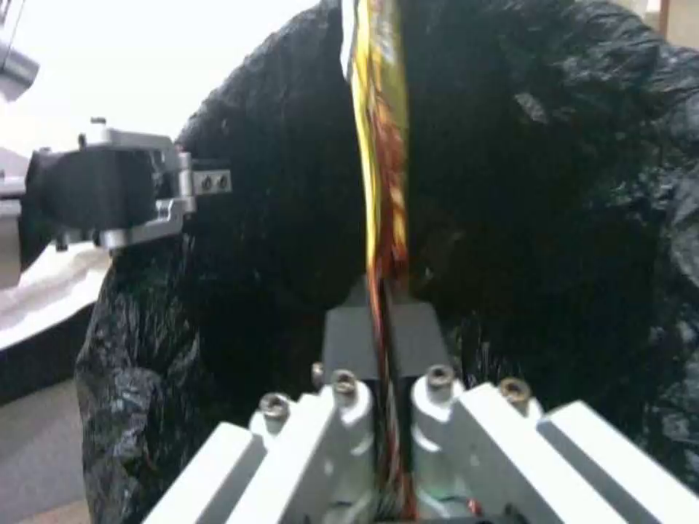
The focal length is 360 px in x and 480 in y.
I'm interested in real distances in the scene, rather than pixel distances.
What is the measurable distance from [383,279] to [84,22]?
49.8 cm

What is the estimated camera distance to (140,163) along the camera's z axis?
174 mm

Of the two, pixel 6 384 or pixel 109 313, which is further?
pixel 6 384

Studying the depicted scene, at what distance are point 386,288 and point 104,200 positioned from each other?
5.15 inches

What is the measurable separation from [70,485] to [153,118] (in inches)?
19.37

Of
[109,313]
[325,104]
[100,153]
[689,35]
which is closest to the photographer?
[100,153]

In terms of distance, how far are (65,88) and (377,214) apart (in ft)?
1.521

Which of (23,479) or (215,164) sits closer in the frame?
(215,164)

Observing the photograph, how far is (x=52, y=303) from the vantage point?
1.432 feet

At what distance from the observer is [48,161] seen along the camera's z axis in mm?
153

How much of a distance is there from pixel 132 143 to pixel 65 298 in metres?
0.375

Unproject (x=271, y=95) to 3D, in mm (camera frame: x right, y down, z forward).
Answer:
(-52, -83, 243)

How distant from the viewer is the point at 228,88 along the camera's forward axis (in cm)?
22.9

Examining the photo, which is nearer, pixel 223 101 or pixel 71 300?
pixel 223 101

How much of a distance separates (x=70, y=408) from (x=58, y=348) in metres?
0.096

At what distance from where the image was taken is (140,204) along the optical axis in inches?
6.87

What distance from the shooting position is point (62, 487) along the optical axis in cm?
58.7

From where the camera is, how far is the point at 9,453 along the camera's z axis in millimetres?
545

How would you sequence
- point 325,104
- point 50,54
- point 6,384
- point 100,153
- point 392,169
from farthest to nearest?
point 6,384 > point 50,54 > point 325,104 > point 100,153 > point 392,169

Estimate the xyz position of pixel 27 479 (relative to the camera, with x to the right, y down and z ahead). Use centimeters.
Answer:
(-51.2, 26.4, 56.6)

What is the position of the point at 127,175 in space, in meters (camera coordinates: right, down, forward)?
(-0.104, -0.029, 0.167)

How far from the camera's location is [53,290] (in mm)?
432

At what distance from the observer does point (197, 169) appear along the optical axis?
0.211 m
